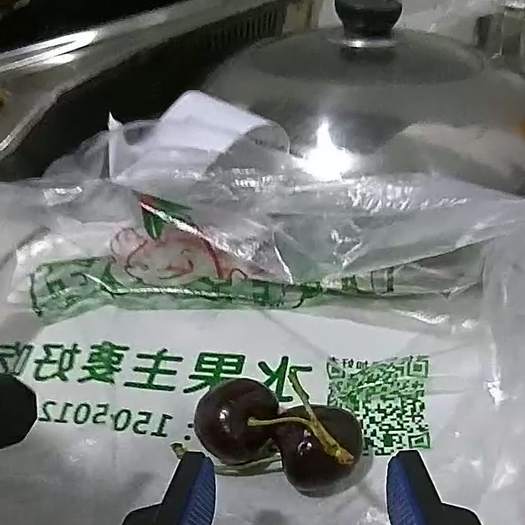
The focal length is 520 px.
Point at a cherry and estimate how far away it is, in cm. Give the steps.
Location: (221, 425)
Endpoints: (227, 464), (242, 378)
Size in pixels = sqrt((242 - 227)**2 + (464 - 378)**2) = 87 px
Physical size ~ 2.9 cm
Distance = focal length * physical size / size in pixels = 520 * 2.9 / 87 = 17.3 cm
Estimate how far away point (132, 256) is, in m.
0.225
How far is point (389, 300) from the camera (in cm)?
21.7
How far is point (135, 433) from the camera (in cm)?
18.4
